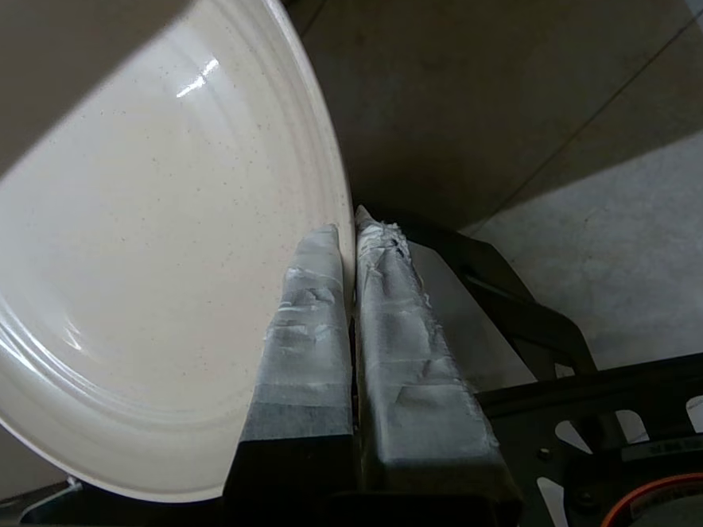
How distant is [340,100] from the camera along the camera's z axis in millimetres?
727

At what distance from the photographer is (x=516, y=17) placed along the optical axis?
63.9cm

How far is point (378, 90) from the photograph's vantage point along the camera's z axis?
702 mm

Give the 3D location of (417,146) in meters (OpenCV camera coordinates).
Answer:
(0.090, -0.164, 0.732)

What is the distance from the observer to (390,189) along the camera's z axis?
76.8 cm

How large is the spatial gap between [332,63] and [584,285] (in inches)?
19.25

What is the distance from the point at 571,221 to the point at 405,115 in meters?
0.280

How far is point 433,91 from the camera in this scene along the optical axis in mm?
695

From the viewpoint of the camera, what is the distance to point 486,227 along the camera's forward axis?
77.6 cm

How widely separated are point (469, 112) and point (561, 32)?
13.7cm

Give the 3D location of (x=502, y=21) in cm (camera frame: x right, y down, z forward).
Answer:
(18.4, -29.7, 64.4)

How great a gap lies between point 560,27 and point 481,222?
26.8 centimetres

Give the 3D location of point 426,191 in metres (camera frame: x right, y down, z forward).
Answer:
(0.108, -0.104, 0.764)

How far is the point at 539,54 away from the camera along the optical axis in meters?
0.655

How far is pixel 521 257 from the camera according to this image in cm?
78.7

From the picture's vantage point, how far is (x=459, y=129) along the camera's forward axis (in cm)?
71.5
